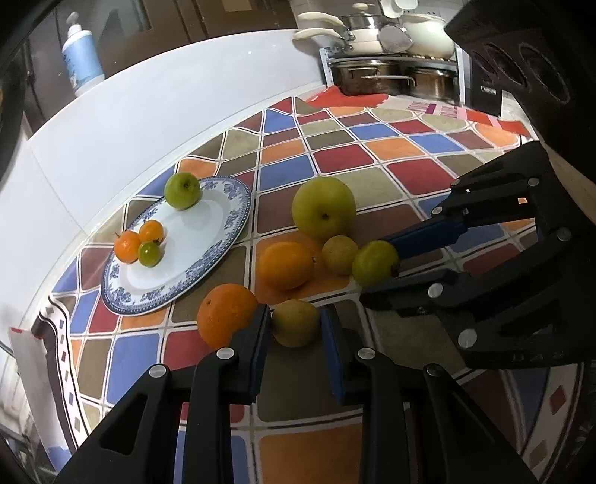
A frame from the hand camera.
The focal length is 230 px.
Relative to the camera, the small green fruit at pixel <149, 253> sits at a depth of 204 mm.
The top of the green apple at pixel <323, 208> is 45 mm above the work surface.
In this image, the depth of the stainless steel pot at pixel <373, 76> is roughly 441 mm.
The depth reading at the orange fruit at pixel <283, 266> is 143 mm.
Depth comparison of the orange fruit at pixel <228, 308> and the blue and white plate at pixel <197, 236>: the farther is the blue and white plate.
